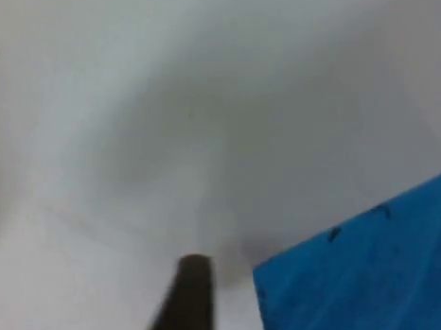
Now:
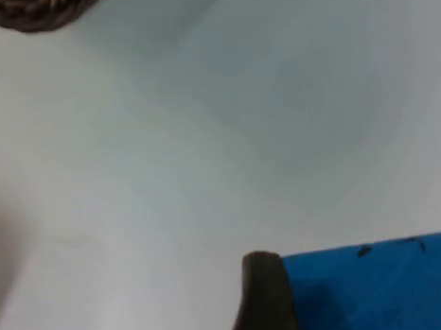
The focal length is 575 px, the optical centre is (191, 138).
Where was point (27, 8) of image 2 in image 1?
out of view
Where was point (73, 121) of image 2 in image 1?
out of view
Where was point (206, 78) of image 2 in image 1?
out of view
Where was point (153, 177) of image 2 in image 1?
[343, 134]
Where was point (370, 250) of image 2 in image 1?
on the gripper
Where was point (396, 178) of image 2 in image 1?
out of view
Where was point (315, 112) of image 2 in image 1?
out of view
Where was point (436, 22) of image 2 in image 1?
out of view
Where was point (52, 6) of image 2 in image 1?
out of view
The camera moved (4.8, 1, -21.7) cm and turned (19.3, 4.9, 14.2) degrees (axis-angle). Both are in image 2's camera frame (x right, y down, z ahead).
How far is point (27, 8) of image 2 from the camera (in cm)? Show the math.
Same point in image 1: out of view, so can't triangulate
Estimated depth: about 26.7 cm
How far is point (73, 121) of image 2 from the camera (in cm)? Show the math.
Same point in image 1: out of view, so can't triangulate
Estimated depth: about 33.3 cm
